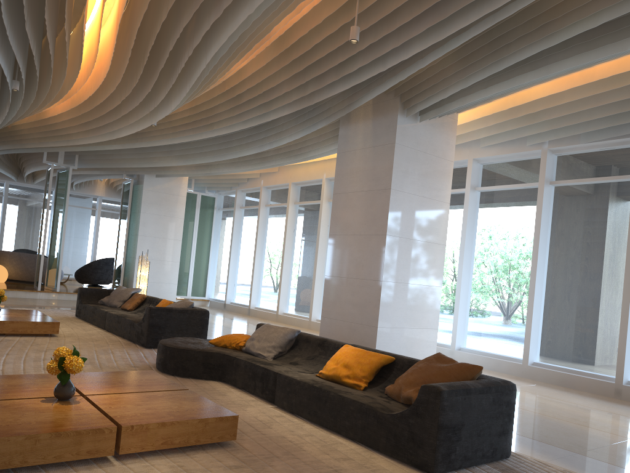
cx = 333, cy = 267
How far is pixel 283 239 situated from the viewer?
555 inches

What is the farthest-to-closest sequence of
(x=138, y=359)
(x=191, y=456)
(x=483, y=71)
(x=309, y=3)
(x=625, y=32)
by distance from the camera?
(x=138, y=359), (x=483, y=71), (x=309, y=3), (x=625, y=32), (x=191, y=456)

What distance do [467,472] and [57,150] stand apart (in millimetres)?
12149

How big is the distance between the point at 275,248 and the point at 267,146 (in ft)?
14.8

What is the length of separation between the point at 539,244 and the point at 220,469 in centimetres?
649

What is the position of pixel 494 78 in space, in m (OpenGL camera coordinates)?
(1.83, 2.16, -6.21)

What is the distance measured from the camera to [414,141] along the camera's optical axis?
761 cm

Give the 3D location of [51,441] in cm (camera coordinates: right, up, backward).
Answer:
(-155, -96, -300)

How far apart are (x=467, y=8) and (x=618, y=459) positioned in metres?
3.95

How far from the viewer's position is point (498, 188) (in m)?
9.10

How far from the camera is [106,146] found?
11.7 meters

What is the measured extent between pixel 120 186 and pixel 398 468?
1816cm

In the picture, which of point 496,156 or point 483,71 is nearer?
point 483,71

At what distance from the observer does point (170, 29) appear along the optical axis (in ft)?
21.5

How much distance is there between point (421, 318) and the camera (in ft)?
25.8

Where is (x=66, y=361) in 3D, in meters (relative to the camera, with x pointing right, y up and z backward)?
(-1.76, -0.61, -3.59)

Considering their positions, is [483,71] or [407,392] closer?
[407,392]

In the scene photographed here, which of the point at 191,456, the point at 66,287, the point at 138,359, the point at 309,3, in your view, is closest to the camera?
the point at 191,456

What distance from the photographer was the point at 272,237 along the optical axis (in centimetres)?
1450

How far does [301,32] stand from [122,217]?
1094 cm

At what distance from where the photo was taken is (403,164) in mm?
7488

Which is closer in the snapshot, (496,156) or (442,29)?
(442,29)

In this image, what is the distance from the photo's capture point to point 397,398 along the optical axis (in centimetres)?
429
